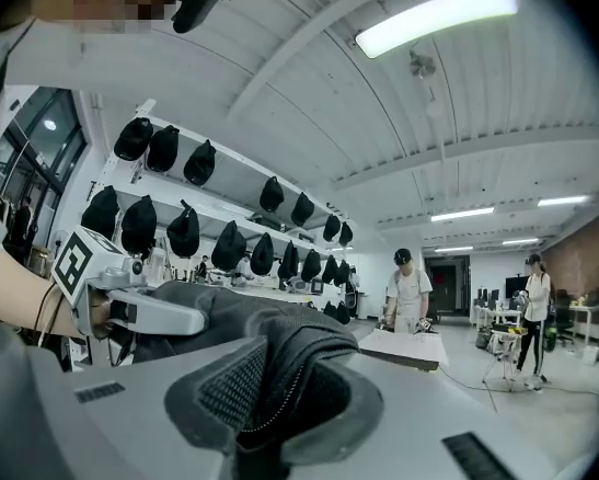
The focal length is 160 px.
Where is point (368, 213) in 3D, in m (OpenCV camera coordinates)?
(1.611, -0.639, 3.768)

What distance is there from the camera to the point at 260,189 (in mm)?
1316

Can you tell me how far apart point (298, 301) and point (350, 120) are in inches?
78.46

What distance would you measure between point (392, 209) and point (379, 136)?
6.814 feet

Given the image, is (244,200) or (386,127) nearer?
(244,200)

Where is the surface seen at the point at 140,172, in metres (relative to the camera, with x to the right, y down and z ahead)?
(-1.227, -0.575, 0.931)

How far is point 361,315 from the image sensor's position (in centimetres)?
427.7

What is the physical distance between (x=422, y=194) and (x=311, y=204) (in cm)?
275.8

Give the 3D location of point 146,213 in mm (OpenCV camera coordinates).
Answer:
(-598, -123, 496)

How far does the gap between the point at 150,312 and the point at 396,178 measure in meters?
3.17

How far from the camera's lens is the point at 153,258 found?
22.34 inches

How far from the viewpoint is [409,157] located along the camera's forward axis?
78.68 inches

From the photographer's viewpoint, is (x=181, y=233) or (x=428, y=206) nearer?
(x=181, y=233)

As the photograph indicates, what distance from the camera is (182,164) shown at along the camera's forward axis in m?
0.99

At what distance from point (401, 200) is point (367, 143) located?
164.9 centimetres

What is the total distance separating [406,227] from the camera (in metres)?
3.74

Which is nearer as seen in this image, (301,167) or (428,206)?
(301,167)

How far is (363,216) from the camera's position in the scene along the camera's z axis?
13.005 ft

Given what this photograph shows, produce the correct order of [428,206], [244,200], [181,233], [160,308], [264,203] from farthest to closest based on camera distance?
[428,206] > [244,200] > [264,203] > [181,233] > [160,308]

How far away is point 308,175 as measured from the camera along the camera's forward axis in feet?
8.95

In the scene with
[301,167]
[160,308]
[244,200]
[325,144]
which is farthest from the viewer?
[301,167]

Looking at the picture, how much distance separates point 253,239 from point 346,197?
2.61 m

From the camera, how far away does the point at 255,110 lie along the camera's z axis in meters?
1.59
